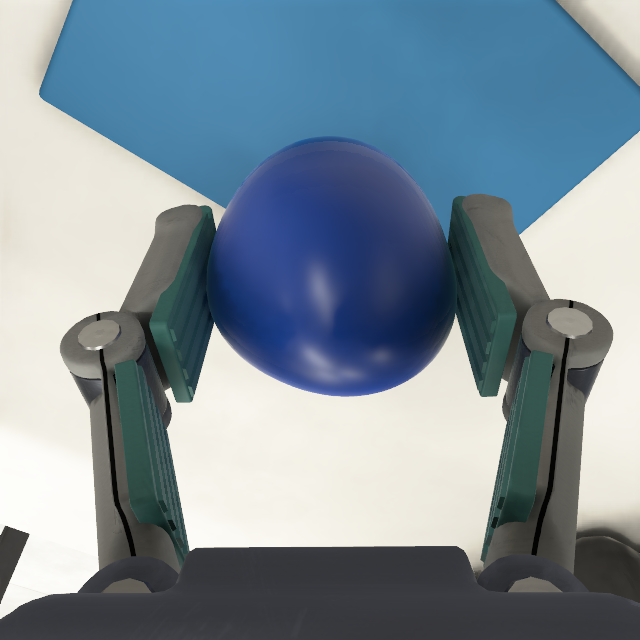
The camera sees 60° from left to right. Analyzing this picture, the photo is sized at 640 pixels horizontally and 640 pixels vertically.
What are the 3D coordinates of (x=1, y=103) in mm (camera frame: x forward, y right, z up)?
(227, -130, 89)

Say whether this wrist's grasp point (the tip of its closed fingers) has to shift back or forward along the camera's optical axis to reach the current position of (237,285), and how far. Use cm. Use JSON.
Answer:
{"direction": "back", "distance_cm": 2.0}

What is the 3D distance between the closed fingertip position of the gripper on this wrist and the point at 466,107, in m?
0.117

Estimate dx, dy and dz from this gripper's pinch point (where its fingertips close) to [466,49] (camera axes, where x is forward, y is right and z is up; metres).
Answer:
(0.064, 0.050, 0.085)

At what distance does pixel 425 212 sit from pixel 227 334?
0.052 metres

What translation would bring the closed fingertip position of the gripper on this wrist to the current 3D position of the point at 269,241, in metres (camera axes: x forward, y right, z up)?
(-0.028, -0.013, 0.002)

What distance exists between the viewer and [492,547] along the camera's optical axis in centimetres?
8.0

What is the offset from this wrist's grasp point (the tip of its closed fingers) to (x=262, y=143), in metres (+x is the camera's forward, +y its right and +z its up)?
(0.090, -0.026, 0.059)

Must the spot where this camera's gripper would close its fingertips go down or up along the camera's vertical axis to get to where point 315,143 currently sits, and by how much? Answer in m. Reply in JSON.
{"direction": "up", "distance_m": 0.024}

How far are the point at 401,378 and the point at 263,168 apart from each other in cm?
5.4

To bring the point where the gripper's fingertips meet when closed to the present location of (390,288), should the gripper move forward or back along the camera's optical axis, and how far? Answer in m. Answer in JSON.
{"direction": "back", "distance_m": 0.026}

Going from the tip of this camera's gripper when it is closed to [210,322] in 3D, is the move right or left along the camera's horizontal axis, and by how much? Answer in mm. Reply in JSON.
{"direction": "left", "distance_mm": 30}

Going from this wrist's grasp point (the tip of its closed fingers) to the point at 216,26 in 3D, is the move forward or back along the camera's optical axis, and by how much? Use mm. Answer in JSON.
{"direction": "forward", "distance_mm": 61}

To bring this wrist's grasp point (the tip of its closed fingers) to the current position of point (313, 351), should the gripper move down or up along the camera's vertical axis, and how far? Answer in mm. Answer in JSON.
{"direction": "down", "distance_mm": 19}

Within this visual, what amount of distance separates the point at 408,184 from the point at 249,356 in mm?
51

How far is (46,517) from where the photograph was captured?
0.457 metres

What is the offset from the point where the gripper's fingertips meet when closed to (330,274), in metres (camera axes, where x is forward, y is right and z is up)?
(-0.030, -0.001, -0.004)

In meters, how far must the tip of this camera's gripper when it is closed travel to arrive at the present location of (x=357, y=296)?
0.030

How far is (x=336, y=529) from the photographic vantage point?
461 millimetres

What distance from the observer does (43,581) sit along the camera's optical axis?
235.2 centimetres
